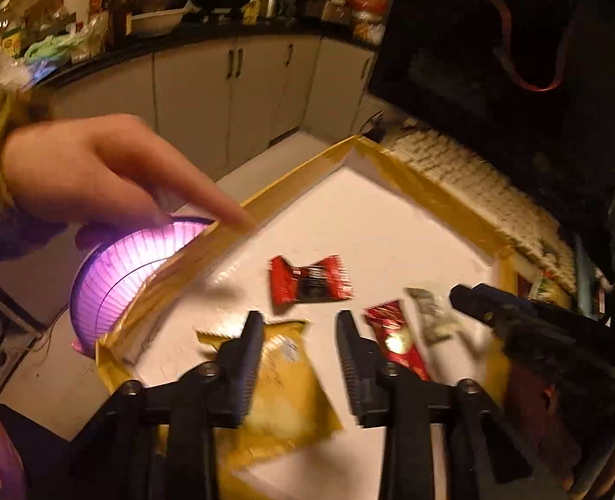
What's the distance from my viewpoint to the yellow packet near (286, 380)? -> About 0.126 m.
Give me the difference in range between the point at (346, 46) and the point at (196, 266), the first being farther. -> The point at (346, 46) is farther by 1.050 m.
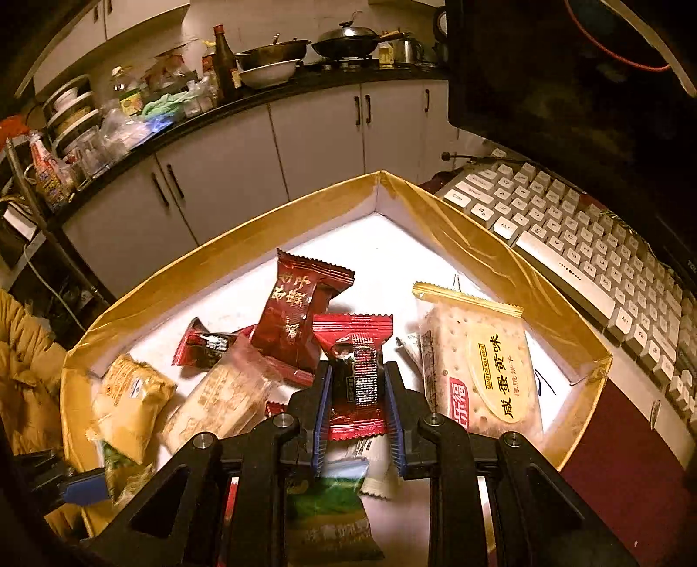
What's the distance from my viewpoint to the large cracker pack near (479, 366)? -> About 0.118 m.
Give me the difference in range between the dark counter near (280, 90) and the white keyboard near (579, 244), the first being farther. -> The dark counter near (280, 90) is farther by 0.473 m.
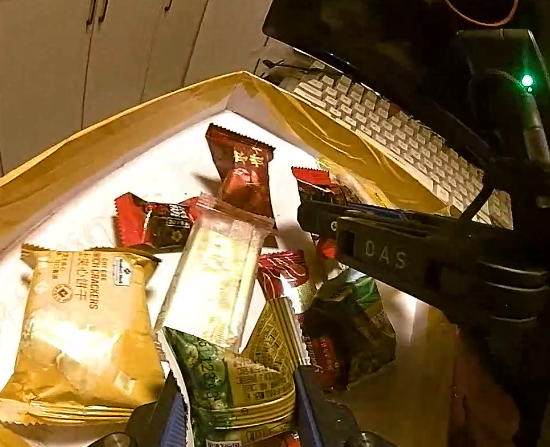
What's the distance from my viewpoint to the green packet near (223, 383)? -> About 0.098 m.
